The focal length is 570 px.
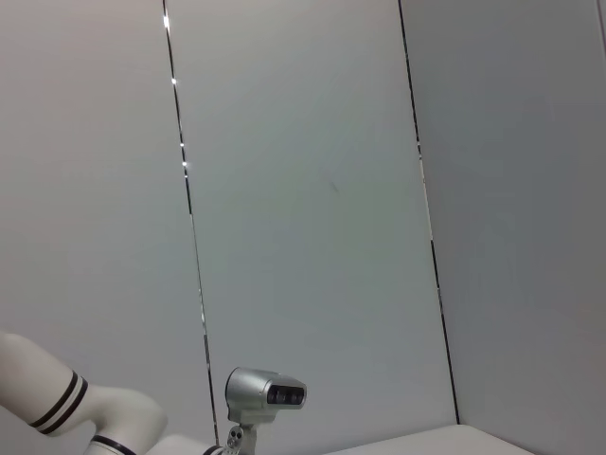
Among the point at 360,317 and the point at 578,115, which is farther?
the point at 360,317

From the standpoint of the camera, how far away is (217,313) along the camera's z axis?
88.1 centimetres

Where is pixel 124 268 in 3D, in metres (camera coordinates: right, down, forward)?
(-0.271, 0.058, 0.845)

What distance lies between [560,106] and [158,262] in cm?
58.7

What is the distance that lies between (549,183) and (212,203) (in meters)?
0.482

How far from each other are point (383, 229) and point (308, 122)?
22.2 centimetres

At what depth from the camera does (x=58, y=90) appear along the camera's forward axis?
837 mm

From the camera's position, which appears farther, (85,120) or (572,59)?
(85,120)

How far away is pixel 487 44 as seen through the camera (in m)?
0.819

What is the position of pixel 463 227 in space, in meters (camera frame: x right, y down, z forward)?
(0.245, -0.003, 0.914)

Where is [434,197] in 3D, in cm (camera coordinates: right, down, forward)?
(21.4, -5.3, 98.3)

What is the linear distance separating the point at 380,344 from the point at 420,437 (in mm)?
157

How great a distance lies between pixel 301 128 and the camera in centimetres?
94.7

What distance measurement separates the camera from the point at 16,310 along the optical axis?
0.797 m

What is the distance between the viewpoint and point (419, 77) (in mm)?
990

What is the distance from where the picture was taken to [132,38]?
87.6 centimetres

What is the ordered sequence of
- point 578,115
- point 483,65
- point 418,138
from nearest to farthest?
1. point 578,115
2. point 483,65
3. point 418,138

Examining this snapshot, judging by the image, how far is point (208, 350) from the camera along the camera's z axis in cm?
87.3

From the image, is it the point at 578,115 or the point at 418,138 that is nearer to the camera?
the point at 578,115

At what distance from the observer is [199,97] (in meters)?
0.899

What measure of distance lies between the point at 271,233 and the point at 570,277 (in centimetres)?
43.7

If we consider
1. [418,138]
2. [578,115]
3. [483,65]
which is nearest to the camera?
[578,115]

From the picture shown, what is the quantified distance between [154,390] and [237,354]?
0.424 ft
